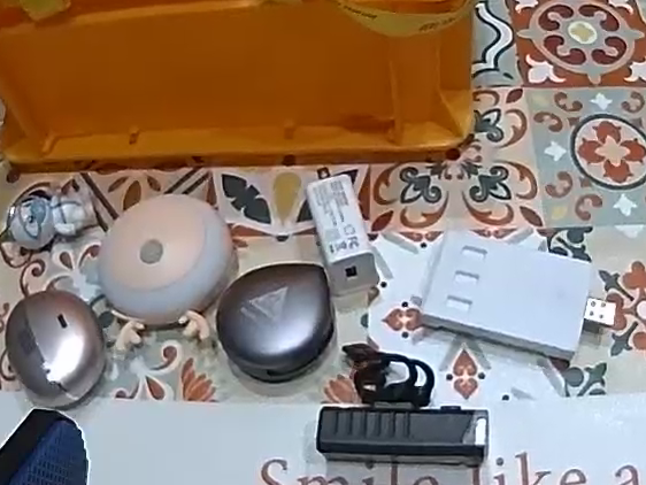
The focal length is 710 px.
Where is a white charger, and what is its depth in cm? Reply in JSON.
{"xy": [343, 231], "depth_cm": 33.0}
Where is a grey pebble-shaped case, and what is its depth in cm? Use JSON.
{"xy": [274, 321], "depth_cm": 31.5}
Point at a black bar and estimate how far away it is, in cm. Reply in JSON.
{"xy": [404, 432], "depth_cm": 28.4}
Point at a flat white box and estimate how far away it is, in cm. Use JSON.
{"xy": [507, 303], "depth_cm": 32.4}
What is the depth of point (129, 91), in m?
0.37
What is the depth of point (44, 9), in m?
0.29
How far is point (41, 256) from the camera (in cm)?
37.6
